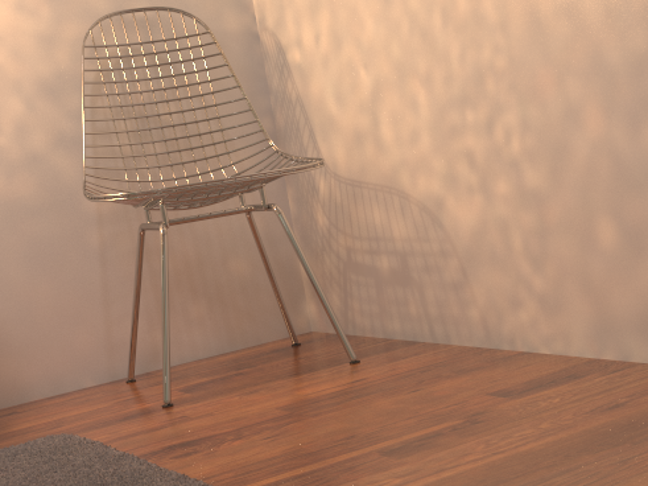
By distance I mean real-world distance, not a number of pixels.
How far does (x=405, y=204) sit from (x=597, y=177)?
26.4 inches

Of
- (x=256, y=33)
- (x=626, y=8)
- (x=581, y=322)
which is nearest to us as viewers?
(x=626, y=8)

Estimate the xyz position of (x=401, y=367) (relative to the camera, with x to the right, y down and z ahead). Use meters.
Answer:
(0.17, 0.27, 2.57)

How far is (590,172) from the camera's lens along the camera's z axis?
225 centimetres

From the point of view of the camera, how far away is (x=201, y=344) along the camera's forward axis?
10.5 ft

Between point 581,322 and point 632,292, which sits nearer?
point 632,292

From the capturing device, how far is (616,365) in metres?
2.22

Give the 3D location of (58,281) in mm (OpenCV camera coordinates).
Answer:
(-664, 102, 3008)

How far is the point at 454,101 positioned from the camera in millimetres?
2586

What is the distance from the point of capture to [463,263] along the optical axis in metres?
2.66

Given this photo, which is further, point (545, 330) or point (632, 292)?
point (545, 330)

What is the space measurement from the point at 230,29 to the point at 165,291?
3.01 ft

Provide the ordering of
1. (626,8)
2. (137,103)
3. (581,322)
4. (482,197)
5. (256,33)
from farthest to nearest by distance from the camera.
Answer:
1. (256,33)
2. (137,103)
3. (482,197)
4. (581,322)
5. (626,8)

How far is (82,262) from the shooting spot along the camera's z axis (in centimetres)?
304

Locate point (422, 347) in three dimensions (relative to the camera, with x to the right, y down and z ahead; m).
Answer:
(0.24, 0.25, 2.78)

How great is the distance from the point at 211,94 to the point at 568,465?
1870 millimetres

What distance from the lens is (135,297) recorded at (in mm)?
2946

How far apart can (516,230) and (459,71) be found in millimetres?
360

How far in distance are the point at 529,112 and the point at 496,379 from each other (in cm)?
54

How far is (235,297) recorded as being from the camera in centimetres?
324

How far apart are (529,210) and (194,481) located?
98 cm

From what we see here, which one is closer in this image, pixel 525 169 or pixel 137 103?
pixel 525 169

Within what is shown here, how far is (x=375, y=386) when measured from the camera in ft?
7.92
